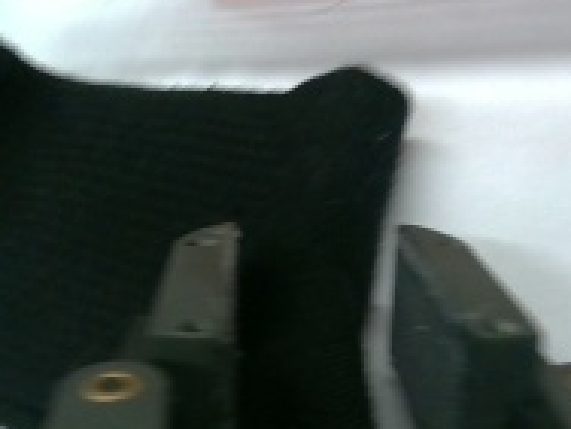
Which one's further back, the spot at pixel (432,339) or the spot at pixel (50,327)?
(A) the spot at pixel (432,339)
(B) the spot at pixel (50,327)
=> B
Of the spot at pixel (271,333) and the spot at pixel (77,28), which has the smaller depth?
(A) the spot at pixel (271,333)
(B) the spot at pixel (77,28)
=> A
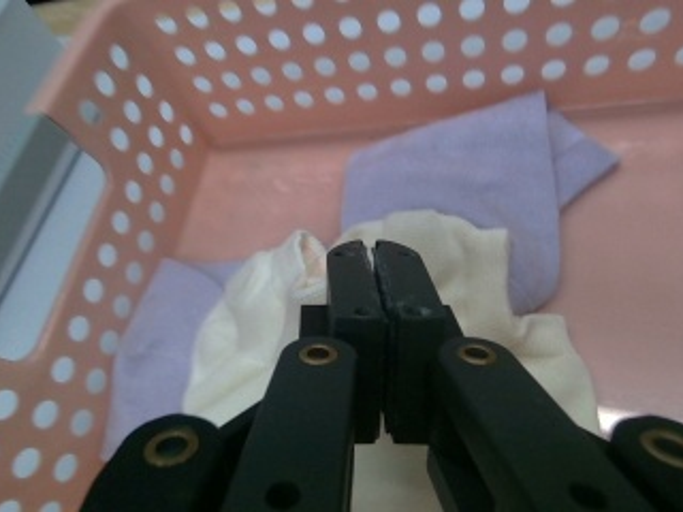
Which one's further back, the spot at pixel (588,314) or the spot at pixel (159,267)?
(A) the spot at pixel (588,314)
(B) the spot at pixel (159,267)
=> B
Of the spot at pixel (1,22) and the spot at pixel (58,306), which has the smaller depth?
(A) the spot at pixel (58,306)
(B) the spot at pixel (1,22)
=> A
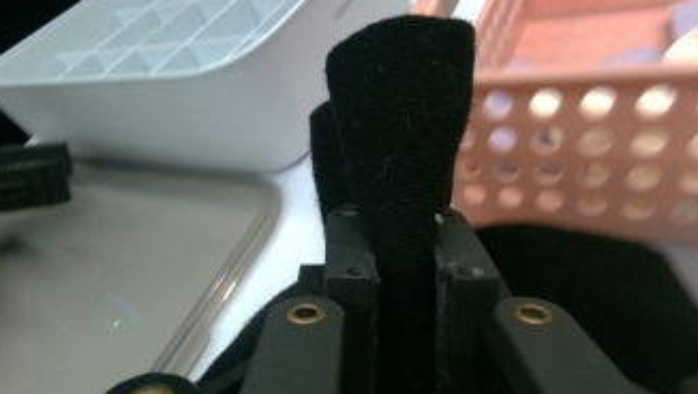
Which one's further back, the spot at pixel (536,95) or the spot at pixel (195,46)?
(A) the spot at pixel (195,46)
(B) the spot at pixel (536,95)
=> A
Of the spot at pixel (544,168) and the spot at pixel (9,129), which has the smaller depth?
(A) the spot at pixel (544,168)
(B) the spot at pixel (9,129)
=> A
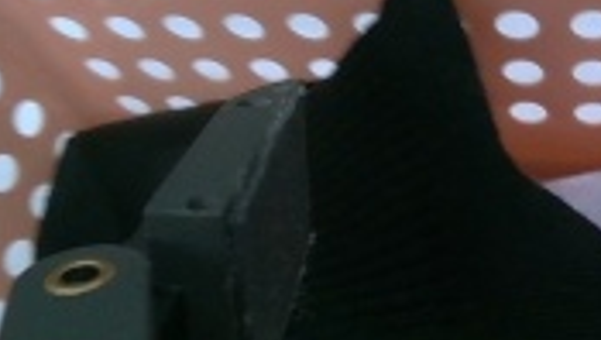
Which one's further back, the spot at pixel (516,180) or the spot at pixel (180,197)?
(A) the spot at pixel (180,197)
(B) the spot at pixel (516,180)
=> B
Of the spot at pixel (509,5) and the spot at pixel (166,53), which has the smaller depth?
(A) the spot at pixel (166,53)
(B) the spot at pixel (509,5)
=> B
